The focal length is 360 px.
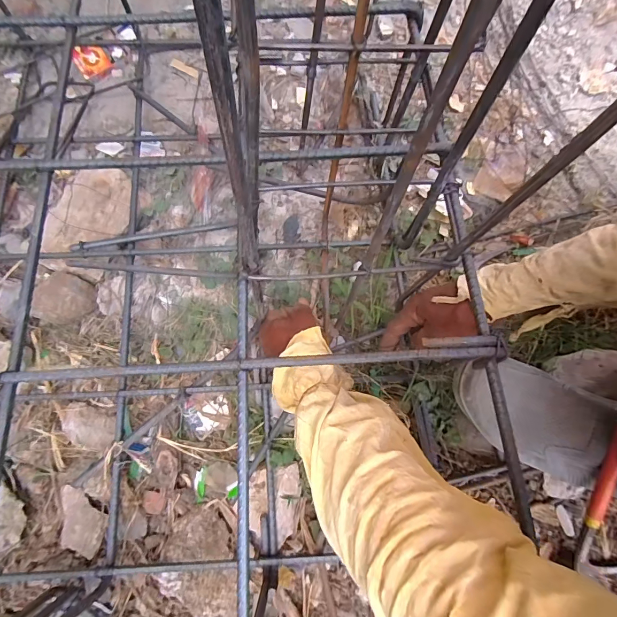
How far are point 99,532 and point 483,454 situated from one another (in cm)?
48.0

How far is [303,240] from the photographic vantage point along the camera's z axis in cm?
56.5

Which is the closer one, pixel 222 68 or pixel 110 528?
pixel 222 68

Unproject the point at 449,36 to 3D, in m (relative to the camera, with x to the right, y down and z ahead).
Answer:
(0.252, -0.489, 0.656)

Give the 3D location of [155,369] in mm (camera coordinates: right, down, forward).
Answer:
(-118, 47, 277)

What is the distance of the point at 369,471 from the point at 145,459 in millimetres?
330

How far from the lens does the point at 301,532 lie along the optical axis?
0.437 meters

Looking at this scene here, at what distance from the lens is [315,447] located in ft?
0.973

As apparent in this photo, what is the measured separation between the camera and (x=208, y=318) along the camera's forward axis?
50.1 cm

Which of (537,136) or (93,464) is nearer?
(93,464)

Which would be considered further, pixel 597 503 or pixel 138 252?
pixel 138 252

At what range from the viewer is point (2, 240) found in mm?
520

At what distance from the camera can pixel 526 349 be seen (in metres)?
0.497

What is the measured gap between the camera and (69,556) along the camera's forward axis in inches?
16.70

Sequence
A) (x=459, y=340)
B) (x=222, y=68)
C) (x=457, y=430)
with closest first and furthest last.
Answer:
(x=222, y=68), (x=459, y=340), (x=457, y=430)

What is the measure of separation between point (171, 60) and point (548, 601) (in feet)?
2.621

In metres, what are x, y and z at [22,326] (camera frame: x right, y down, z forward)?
(-0.235, 0.015, 0.294)

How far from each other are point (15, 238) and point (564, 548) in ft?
2.746

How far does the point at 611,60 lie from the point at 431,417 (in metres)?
0.708

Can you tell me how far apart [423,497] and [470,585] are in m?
0.054

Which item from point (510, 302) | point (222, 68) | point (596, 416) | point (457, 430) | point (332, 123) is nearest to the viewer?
point (222, 68)

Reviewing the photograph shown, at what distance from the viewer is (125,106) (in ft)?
1.970

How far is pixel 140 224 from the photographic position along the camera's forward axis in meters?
0.546
